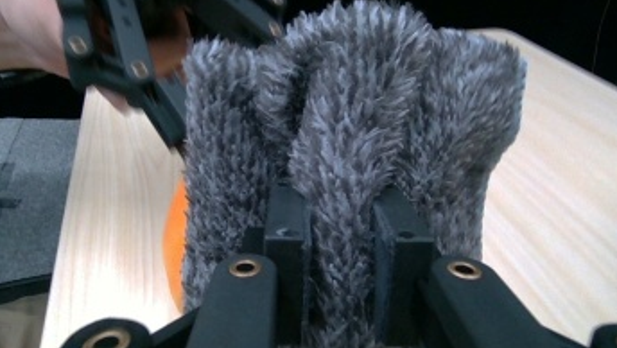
Q1. Depth comparison between the surface at <571, 225> and the surface at <295, 339>: which is farther?
A1. The surface at <571, 225>

Q2. Tell me if the grey fur at <343, 167> is nearer to the camera than 0.1 m. Reply YES or NO.
A2. YES

Q3. i need the depth for the surface at <397, 228>
Use m.
A3. 0.078 m

